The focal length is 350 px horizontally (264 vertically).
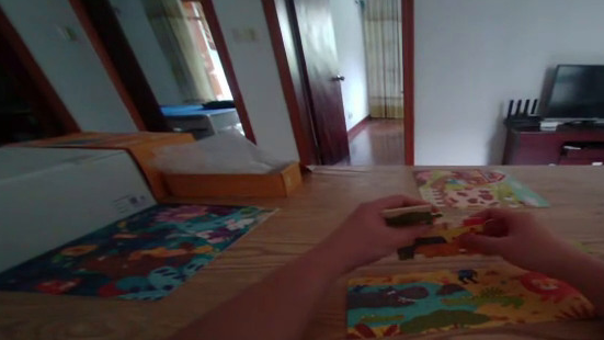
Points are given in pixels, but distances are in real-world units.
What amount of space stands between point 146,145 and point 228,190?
0.168m

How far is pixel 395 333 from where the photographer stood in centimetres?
28.0

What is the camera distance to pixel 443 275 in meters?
0.361

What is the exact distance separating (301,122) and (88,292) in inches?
106.91

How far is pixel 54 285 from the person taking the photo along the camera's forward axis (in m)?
0.476

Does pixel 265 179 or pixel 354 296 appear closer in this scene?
pixel 354 296

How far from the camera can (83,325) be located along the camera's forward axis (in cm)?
38.4

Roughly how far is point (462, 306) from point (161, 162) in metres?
0.629

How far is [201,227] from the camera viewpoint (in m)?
0.610

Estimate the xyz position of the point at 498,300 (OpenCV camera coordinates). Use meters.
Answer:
(0.197, 0.173, 0.296)

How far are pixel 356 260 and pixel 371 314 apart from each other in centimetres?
7.9

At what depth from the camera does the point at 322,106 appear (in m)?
3.361

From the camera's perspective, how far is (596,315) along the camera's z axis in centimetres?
24.1

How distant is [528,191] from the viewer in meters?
0.624

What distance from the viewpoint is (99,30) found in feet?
9.472

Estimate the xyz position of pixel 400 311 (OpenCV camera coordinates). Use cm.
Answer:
(9.0, 18.4, 31.0)

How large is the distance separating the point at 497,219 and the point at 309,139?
2.866 metres

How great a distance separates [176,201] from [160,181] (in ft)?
0.180

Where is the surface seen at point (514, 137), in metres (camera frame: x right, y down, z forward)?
(1.581, -0.383, 2.513)
